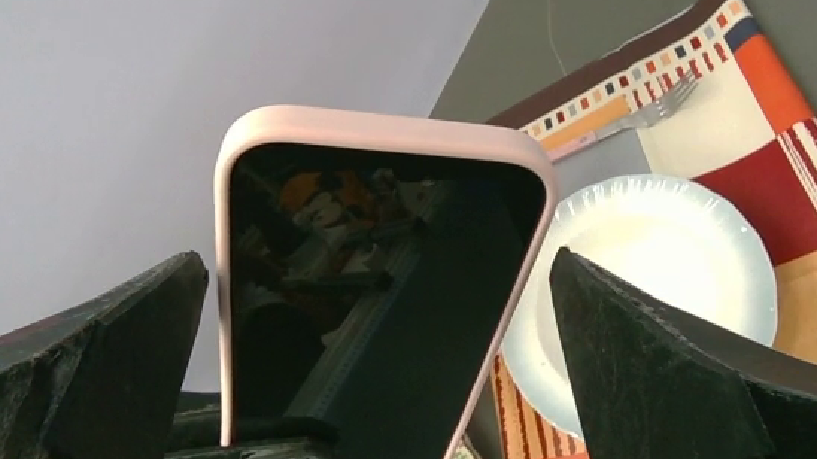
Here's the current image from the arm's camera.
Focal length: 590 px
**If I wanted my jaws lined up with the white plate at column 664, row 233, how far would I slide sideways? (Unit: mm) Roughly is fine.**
214 right

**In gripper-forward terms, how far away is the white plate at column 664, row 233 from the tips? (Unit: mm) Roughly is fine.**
180

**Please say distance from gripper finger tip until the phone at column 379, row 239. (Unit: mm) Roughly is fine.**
18

